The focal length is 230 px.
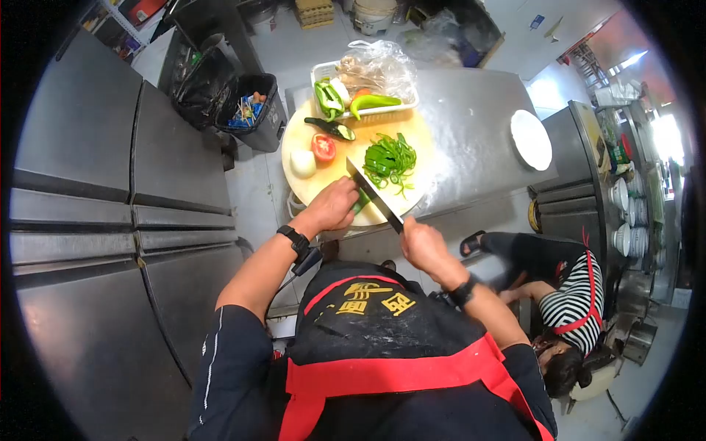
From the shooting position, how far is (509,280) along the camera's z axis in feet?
3.357

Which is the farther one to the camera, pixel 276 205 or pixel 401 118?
pixel 276 205

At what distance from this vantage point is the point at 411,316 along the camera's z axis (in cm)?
32.0

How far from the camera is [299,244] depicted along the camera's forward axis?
1.360 feet

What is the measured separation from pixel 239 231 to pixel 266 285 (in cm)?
117.3

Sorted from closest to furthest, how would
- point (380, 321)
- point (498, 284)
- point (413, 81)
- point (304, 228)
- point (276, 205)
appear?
point (380, 321) < point (304, 228) < point (413, 81) < point (498, 284) < point (276, 205)

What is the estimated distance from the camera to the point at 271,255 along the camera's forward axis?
36.3cm

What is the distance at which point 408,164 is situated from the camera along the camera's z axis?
0.565m

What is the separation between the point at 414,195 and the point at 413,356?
43.9cm

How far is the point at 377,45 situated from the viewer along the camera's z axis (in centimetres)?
43.5

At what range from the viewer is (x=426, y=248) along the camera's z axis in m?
0.391

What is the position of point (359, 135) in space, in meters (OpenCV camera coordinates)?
(0.009, -0.236, 0.572)

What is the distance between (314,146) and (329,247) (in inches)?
37.38

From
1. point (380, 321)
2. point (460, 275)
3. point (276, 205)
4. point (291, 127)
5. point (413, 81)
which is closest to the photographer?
point (380, 321)

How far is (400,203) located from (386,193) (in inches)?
1.69

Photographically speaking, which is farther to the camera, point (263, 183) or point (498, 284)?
point (263, 183)

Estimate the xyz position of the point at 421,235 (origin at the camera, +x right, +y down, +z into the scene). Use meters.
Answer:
(0.120, 0.022, 0.404)

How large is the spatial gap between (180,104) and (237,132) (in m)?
0.357

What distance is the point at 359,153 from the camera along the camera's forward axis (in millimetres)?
572

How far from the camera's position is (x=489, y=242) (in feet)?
4.366

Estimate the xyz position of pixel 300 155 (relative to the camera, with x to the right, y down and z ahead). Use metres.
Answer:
(-0.134, -0.166, 0.525)

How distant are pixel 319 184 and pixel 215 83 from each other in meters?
0.989
